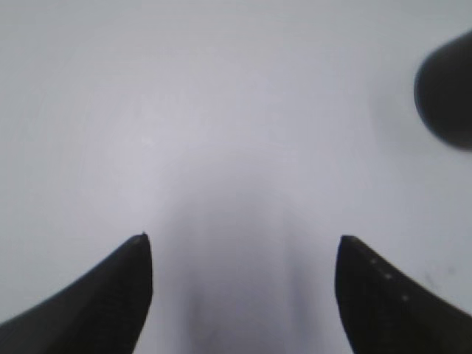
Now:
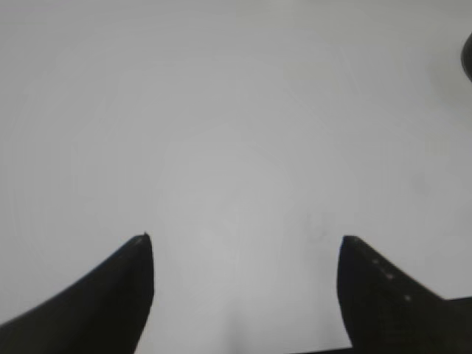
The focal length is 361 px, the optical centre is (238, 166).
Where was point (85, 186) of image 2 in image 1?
out of view
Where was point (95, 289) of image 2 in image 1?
on the gripper
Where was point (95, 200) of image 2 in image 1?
out of view
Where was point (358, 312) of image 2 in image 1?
on the gripper
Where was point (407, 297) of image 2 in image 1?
on the gripper
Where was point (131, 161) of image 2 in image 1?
out of view
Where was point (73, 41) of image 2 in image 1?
out of view
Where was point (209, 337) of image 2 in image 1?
out of view
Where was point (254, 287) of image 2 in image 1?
out of view
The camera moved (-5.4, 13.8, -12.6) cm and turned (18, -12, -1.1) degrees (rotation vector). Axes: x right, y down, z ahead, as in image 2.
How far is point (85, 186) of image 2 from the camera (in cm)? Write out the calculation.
Match in image 1: out of view, so can't triangulate
Depth by eye ≈ 37.1 cm
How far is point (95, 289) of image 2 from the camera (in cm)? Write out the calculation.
Match in image 1: it moves with the camera, so can't triangulate
Depth by eye ≈ 8.4 cm
